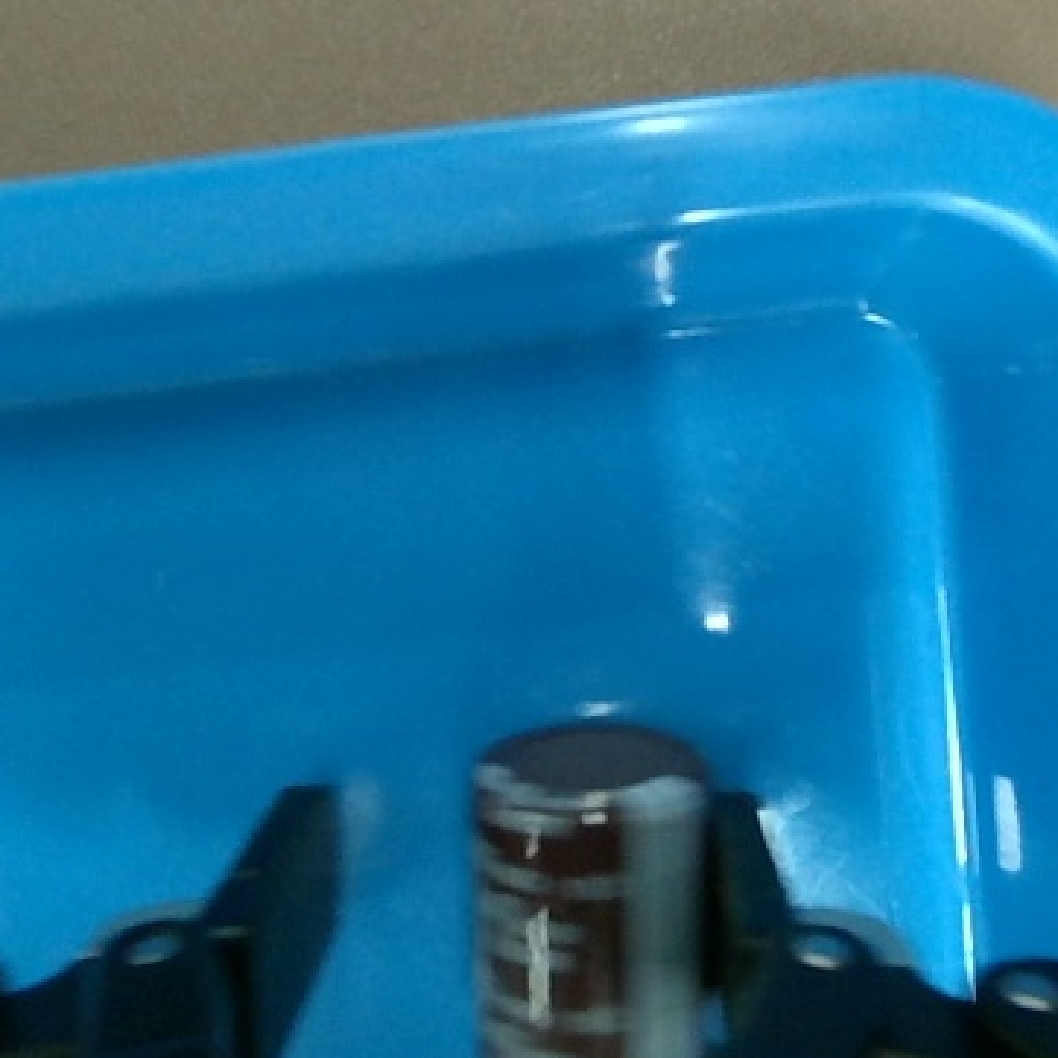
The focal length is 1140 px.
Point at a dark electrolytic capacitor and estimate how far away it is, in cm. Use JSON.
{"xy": [588, 811], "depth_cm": 13.0}
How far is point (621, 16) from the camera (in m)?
0.146
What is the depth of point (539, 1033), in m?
0.132
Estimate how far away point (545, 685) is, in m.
0.154
